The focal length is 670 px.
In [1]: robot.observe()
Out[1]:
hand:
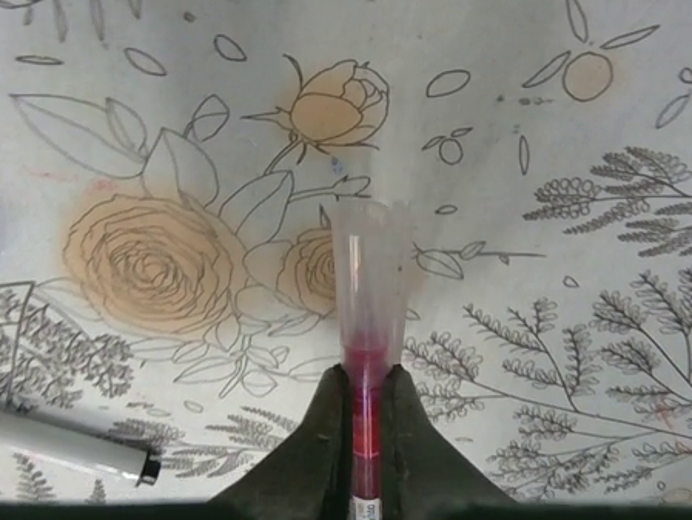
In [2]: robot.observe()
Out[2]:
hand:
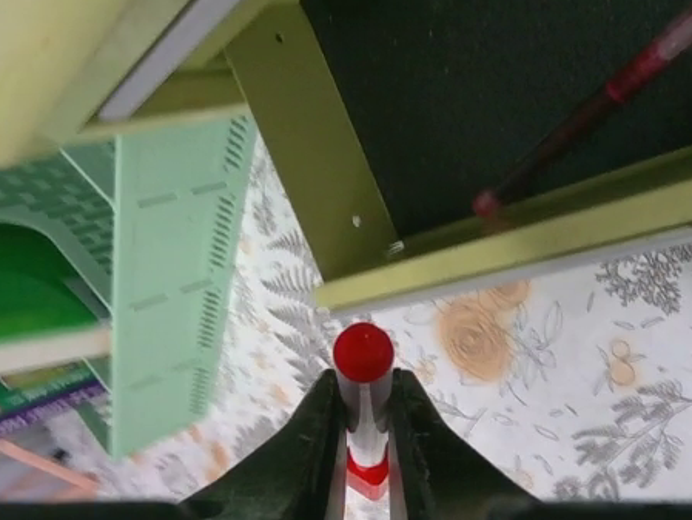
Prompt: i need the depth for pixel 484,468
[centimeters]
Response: Roughly 8.7 cm

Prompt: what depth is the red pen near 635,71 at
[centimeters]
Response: Roughly 21.5 cm

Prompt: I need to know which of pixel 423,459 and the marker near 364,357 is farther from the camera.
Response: The marker near 364,357

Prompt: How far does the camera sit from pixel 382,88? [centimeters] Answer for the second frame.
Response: Roughly 30.6 cm

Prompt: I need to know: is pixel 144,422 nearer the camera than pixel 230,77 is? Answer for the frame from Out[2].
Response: No

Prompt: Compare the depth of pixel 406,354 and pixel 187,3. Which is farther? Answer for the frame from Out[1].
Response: Pixel 406,354

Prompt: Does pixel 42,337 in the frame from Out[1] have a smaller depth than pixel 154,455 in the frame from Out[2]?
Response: Yes

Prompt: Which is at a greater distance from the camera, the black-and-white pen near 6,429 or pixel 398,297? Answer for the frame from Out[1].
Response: The black-and-white pen near 6,429

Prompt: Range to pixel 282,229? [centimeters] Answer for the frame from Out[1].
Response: Roughly 14.4 cm

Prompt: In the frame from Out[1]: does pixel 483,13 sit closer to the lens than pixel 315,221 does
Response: Yes

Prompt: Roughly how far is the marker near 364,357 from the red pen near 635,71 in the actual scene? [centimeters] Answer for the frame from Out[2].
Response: Roughly 15.6 cm

